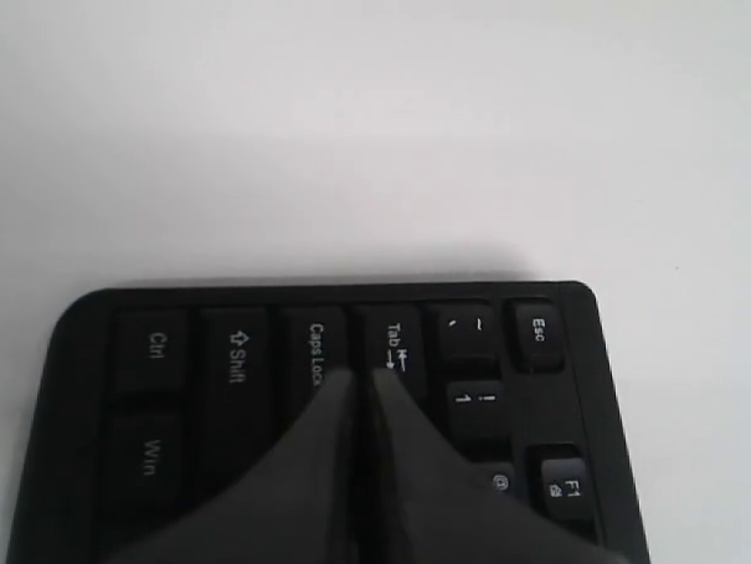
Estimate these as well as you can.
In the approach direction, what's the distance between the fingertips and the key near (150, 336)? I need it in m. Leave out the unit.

0.031

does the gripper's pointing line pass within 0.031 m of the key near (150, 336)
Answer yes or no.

no

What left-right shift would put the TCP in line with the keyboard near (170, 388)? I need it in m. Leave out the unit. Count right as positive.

-0.043

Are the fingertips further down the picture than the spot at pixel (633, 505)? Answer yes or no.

no

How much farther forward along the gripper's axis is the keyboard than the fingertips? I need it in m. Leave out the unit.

0.022

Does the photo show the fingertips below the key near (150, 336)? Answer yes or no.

yes

